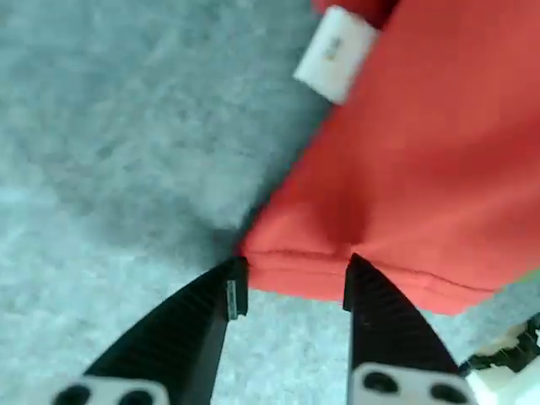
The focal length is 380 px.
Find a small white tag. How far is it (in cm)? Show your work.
Position in the image: (334, 51)
Edges: (310, 41), (359, 66)
Apparent span = sqrt((359 - 310)**2 + (66 - 41)**2) = 55 px
Real span ~ 1.4 cm
Distance = focal length * real span / apparent span = 380 * 1.4 / 55 = 9.7 cm
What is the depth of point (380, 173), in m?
0.111
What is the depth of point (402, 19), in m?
0.089
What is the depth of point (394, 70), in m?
0.095
